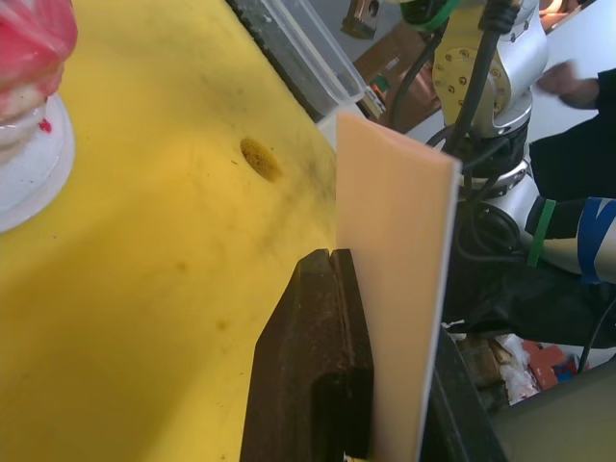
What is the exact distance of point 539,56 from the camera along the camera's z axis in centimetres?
23.2

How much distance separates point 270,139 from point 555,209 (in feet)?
0.802

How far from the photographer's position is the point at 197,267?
0.201 m

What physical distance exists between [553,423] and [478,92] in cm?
19.1

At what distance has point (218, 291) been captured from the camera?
0.204 metres

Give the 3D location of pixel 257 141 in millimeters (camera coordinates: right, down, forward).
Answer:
(-41, -76, 309)

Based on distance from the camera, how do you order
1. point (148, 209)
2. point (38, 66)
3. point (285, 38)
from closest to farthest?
point (38, 66) → point (148, 209) → point (285, 38)

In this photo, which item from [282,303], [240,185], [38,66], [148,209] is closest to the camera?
[282,303]

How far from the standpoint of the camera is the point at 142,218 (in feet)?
0.617

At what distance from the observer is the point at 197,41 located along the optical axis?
1.028 feet

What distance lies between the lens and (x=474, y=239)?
338mm

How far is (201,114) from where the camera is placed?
0.268 m

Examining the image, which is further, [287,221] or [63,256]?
[287,221]

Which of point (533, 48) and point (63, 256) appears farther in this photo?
point (533, 48)

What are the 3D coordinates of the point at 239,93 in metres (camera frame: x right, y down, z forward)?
(-0.059, -0.120, 0.323)

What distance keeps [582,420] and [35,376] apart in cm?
26.0

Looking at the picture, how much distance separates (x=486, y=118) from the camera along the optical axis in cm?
25.2

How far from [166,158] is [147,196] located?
0.114 ft

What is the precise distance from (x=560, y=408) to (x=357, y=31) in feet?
0.769

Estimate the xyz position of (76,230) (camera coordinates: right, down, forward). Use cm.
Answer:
(-9.9, -0.2, 16.2)

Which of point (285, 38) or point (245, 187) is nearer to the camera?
point (245, 187)

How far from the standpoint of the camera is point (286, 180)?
312mm

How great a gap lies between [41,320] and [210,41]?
0.280 meters
